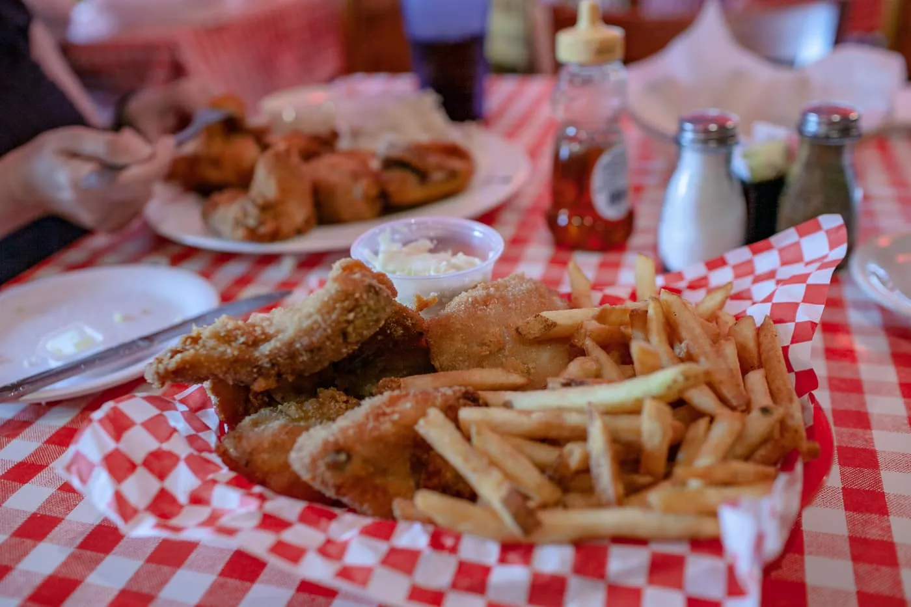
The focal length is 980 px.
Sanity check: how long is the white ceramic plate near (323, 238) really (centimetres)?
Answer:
That's around 25.3 cm.
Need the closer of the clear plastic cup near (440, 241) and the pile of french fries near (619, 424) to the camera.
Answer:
Closer: the pile of french fries
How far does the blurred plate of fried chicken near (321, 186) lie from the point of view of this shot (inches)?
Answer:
The depth is 25.0 in.
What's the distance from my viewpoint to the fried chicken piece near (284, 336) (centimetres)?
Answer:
Roughly 40.2 cm.
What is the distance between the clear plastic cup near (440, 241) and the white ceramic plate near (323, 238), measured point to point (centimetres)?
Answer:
11.6 cm or so.
